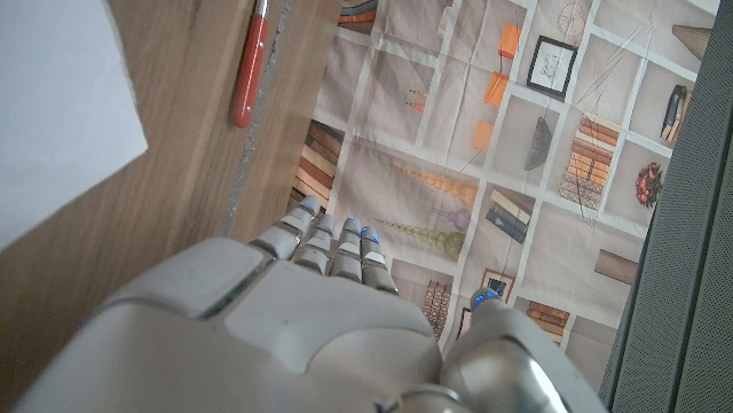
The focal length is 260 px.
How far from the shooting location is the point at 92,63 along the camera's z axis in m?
0.107

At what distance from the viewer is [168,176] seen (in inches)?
6.71

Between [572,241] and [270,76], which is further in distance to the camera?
[572,241]

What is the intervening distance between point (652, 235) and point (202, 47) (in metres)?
1.782

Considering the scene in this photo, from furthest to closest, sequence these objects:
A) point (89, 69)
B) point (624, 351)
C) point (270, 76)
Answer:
point (624, 351), point (270, 76), point (89, 69)

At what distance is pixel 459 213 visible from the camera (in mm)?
570

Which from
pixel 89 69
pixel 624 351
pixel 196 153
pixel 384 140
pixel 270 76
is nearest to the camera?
pixel 89 69

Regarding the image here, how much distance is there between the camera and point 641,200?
60.6 centimetres

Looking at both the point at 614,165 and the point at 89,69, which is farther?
the point at 614,165

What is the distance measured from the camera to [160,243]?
180mm

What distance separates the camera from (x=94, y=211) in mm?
126

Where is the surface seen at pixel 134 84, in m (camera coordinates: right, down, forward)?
(-0.118, -0.061, 0.128)

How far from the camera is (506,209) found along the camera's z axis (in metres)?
0.578

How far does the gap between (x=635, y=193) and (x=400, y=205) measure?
22.03 inches

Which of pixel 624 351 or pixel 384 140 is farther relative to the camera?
pixel 624 351

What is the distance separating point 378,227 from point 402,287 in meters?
0.133

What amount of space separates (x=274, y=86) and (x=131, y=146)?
19.6 centimetres

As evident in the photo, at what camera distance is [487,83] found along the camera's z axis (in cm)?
55.5

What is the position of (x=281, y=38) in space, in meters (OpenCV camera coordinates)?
(-0.098, -0.180, 0.282)

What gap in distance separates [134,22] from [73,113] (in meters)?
0.048

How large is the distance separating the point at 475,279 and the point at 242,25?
0.577 m

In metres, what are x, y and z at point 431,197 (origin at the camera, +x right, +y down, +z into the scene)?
(0.133, -0.036, 0.563)

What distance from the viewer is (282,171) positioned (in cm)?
42.3
